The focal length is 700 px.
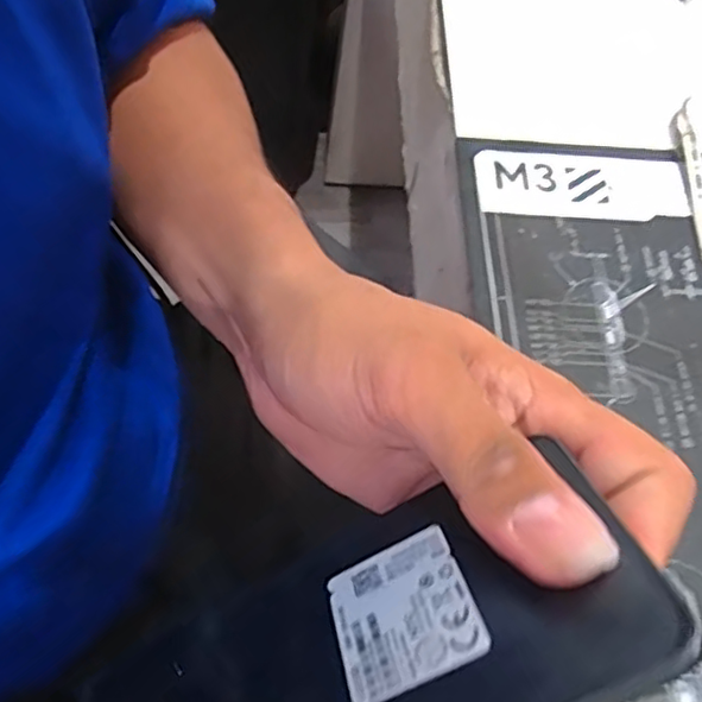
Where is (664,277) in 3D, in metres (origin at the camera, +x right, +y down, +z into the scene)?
(0.160, -0.035, 0.378)

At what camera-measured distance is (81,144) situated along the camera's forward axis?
0.268 m

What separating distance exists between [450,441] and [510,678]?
5.5 cm

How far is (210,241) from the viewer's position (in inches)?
10.62

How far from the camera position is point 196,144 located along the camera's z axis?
304mm

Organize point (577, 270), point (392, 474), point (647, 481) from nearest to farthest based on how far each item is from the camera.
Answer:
point (647, 481)
point (392, 474)
point (577, 270)

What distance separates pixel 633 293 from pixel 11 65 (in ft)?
0.973

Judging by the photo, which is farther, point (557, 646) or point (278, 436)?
point (278, 436)

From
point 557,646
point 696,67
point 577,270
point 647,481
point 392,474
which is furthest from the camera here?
point 696,67

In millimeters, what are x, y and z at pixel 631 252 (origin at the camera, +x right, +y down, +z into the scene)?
(145, -49, 385)

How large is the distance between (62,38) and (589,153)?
286 mm

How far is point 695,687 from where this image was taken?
0.274 meters

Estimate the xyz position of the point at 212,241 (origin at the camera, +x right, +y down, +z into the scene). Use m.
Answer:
(-0.054, -0.041, 0.269)

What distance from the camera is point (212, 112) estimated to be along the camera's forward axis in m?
0.328

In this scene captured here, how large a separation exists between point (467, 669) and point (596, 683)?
28 millimetres

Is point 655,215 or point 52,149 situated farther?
point 655,215

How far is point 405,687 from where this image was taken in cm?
15.3

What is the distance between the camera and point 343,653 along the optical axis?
16.7cm

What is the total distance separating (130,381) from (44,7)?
0.180 meters

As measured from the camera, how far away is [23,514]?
274 millimetres

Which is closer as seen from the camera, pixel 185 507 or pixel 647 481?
pixel 647 481

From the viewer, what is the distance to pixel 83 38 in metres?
0.261

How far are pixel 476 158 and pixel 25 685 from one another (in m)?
0.372
